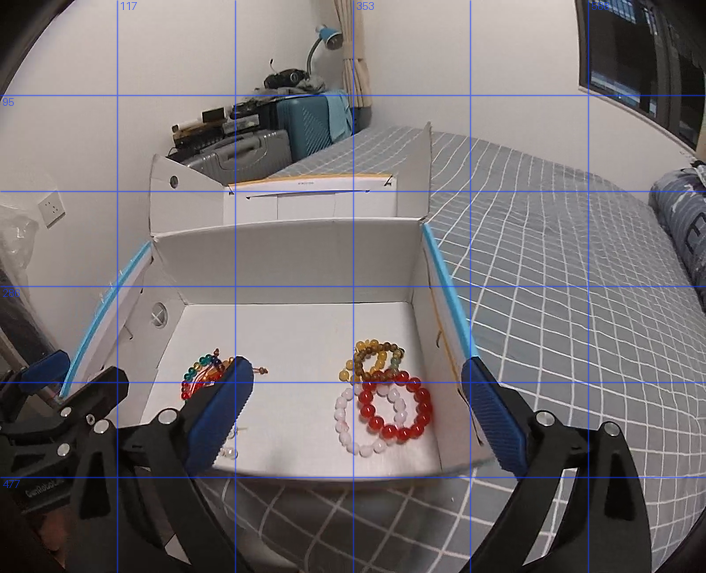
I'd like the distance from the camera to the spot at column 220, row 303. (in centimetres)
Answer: 34.4 centimetres
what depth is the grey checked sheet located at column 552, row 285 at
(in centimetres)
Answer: 38.1 centimetres
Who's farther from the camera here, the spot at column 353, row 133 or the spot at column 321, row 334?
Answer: The spot at column 353, row 133
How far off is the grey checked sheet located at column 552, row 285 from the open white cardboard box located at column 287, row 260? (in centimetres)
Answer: 41.9 centimetres
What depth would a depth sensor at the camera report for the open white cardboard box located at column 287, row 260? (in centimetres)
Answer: 30.1 centimetres
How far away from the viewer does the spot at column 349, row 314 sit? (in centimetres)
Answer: 33.6 centimetres
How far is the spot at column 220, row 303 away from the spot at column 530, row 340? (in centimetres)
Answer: 41.7 centimetres
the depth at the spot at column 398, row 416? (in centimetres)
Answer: 23.5 centimetres
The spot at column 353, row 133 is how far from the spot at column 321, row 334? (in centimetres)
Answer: 120.9 centimetres
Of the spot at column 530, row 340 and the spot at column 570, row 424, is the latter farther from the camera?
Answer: No
